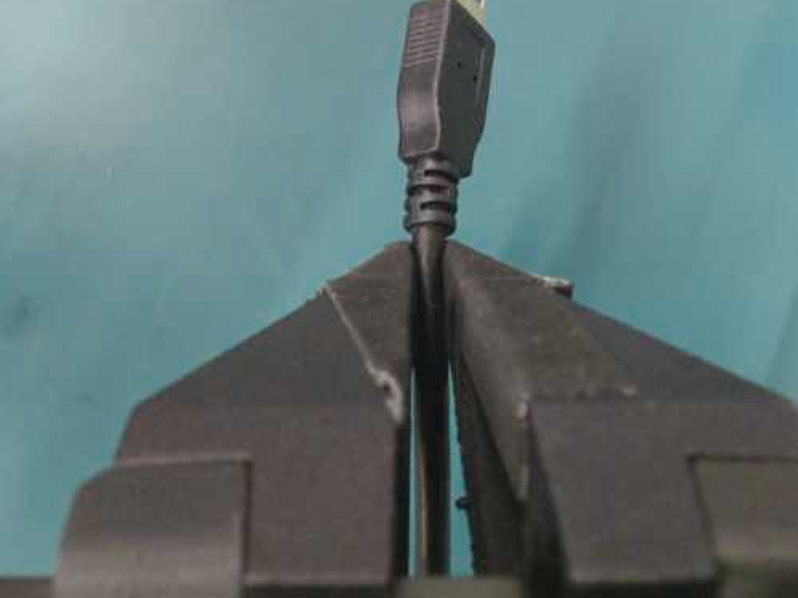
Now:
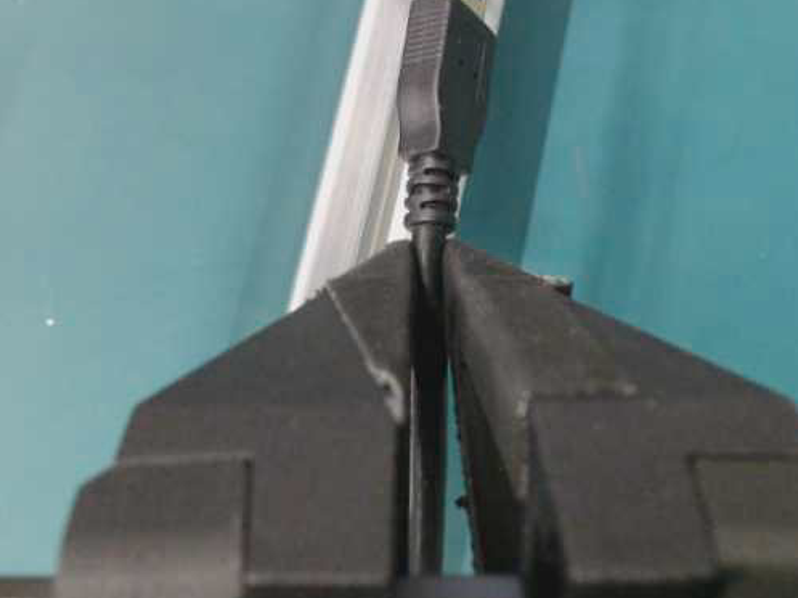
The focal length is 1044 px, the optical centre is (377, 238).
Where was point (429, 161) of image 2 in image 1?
moved
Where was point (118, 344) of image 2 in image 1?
out of view
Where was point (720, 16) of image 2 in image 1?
out of view
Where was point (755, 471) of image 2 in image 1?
on the gripper
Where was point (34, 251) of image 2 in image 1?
out of view
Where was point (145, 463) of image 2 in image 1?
on the gripper
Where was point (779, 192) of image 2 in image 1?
out of view
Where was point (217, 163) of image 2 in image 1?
out of view
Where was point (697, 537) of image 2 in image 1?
on the gripper
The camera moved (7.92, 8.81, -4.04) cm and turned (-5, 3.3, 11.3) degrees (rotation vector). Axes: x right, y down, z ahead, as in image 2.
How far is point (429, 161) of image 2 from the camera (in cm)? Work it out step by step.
Same point in image 1: it moved, so can't triangulate
Depth ≈ 14.1 cm
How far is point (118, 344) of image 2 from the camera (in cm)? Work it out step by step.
Same point in image 1: out of view, so can't triangulate
Depth ≈ 22.6 cm
